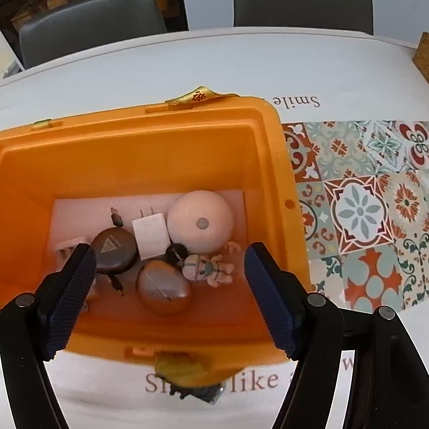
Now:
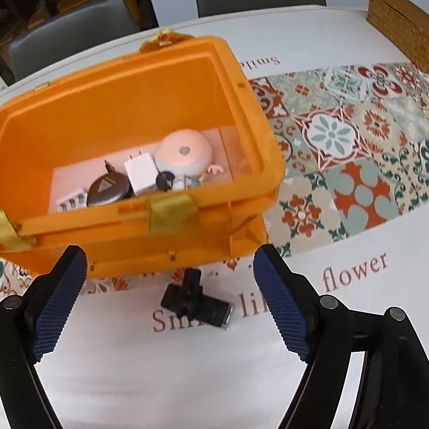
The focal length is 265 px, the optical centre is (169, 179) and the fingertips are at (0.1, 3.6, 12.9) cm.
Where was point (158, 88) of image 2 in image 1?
[183, 148]
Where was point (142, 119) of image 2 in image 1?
[159, 172]
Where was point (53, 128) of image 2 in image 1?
[55, 167]
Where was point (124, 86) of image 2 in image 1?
[143, 142]
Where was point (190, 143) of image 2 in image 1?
[210, 213]
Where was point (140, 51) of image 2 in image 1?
[168, 107]
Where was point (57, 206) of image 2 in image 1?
[56, 251]
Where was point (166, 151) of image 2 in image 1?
[181, 218]
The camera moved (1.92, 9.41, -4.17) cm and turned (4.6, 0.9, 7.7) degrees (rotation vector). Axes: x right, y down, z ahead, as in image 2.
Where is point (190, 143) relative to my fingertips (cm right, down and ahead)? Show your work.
Match in image 1: (210, 213)
Lens distortion: small
With the camera's turn undone = (210, 213) rotated by (-4.6, -0.9, -7.7) degrees = (212, 229)
Parallax in y = 229 − 143 = 86 px
Pixels from centre = 229 − 179 = 50 px
Depth = (focal length × move down − pixels from centre × move ahead) ÷ parallax = (265 × 9.41 − 50 × (-4.17)) ÷ 86 = (2493.65 − (-208.5)) ÷ 86 = 2702.15 ÷ 86 = 31.4 cm
Right of the camera = (x − centre x) × depth ÷ focal length = (190 − 169) × 31.4 ÷ 265 = 2.5 cm
Down from the camera = (y − centre y) × depth ÷ focal length = (143 − 179) × 31.4 ÷ 265 = -4.3 cm
From the fingertips = (right, down, depth) − fingertips = (2.5, -4.3, 31.4) − (0.1, 3.6, 12.9) = (2.4, -7.9, 18.5) cm
If I closed now, would that point be between the fingertips? no
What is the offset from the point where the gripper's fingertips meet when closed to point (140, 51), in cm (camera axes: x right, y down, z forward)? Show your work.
Match in image 1: (168, 107)
Lens distortion: too large to triangulate
Depth by eye ≈ 25.8 cm
Right of the camera ≈ -3.1 cm
Down from the camera ≈ -13.6 cm
From the fingertips = (right, down, depth) − fingertips = (-3.1, -13.6, 25.8) − (0.1, 3.6, 12.9) = (-3.2, -17.2, 12.9) cm
If I closed now, would that point be between the fingertips? no
